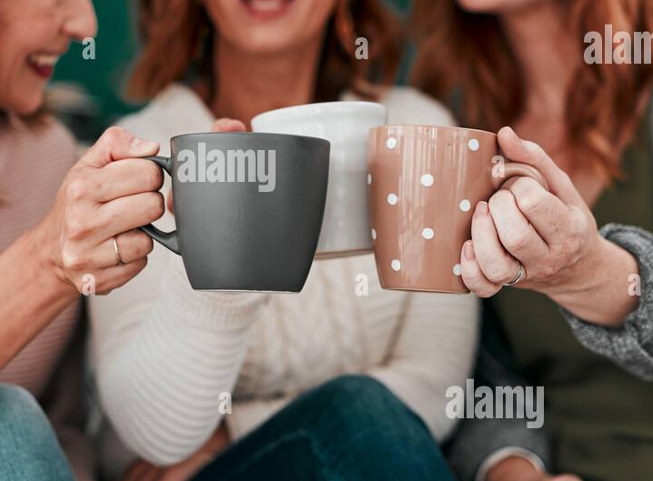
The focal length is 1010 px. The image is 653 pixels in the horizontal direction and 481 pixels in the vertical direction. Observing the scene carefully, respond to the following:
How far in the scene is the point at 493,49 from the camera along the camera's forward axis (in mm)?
1339

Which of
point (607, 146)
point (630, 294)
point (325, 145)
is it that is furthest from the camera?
point (607, 146)

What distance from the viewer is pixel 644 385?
3.85 feet

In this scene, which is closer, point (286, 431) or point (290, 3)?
point (286, 431)

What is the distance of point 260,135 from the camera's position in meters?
0.65

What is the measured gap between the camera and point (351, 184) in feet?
2.45

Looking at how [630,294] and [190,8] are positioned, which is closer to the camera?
[630,294]

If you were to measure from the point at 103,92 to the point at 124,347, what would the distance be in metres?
0.75

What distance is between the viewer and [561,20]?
1.29 m

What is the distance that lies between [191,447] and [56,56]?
1.42 ft

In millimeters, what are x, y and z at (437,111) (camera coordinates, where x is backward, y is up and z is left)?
(-1330, 168, -142)

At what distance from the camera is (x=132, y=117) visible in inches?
51.5

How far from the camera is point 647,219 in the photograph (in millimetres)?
1183

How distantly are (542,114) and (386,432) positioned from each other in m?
0.52

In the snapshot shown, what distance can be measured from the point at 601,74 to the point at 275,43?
0.40 meters

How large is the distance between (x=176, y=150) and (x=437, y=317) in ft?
1.96

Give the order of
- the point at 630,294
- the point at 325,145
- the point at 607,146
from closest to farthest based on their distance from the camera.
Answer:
the point at 325,145
the point at 630,294
the point at 607,146

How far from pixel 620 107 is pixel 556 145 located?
8 centimetres

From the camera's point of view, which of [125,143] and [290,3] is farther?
[290,3]

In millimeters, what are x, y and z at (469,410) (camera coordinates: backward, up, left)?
(-1240, -203, -169)

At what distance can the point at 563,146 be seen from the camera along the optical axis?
49.4 inches

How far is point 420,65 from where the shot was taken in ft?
4.63

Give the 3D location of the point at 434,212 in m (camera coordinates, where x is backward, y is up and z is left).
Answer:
(-0.70, 0.02, -0.07)
